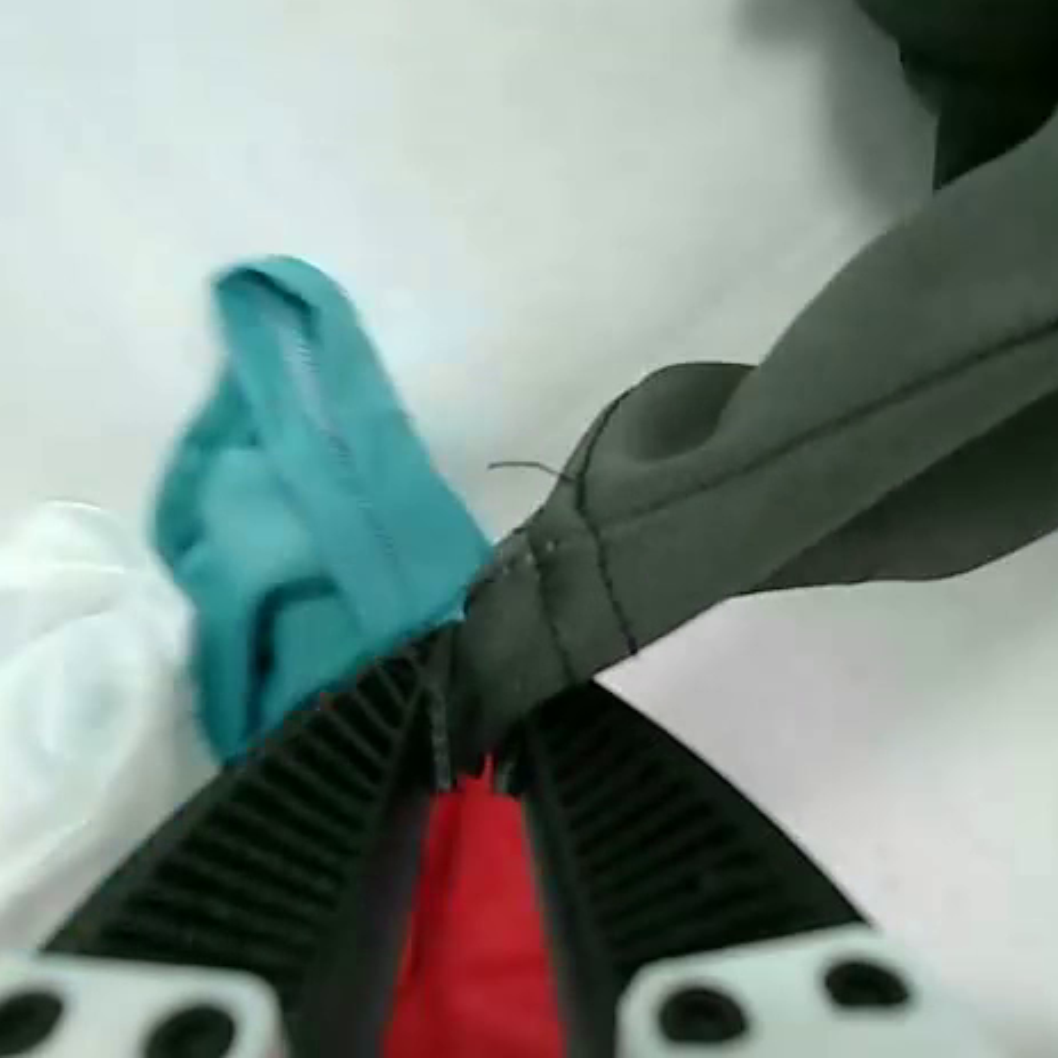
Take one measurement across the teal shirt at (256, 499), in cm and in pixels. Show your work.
Physical size ≈ 7.8 cm
Edges: (158, 556), (406, 413)
Size in pixels = √((406 − 158)² + (556 − 413)²) = 286 px
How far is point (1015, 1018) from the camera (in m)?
0.251
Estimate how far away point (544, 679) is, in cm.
11.6
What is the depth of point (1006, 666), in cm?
24.1
